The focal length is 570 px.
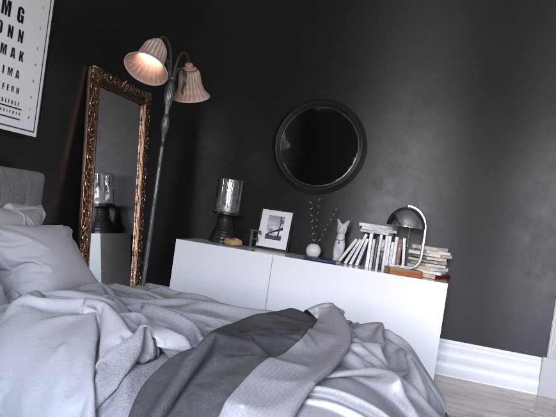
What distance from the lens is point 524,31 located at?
202 inches

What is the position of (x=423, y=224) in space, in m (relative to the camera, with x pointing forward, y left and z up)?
(4.68, -1.19, -0.13)

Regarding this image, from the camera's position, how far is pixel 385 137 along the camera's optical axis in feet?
17.7

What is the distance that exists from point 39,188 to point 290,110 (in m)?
2.61

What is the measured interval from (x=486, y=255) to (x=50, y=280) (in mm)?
3752

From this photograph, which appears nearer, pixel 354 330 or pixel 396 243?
pixel 354 330

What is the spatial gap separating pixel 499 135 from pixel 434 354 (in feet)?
6.73

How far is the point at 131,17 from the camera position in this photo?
4.94 m

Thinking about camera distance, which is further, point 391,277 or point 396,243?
point 396,243

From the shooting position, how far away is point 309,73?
220 inches

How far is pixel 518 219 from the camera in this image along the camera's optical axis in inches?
200

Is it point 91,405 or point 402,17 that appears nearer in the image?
point 91,405

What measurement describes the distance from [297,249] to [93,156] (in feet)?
7.03

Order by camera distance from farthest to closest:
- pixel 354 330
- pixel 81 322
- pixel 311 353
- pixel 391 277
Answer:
1. pixel 391 277
2. pixel 354 330
3. pixel 311 353
4. pixel 81 322

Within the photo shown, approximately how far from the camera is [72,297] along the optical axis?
2.54 m

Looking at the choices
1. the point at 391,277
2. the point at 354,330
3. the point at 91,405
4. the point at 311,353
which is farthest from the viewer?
the point at 391,277

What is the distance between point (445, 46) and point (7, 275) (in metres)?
4.19

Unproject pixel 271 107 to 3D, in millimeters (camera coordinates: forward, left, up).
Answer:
(5674, 64, 1002)

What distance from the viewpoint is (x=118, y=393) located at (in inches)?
70.7

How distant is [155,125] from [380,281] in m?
2.67

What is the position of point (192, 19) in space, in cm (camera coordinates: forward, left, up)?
(592, 89, 196)

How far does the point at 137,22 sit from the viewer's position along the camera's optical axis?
16.5ft

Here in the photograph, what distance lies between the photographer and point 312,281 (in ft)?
15.9
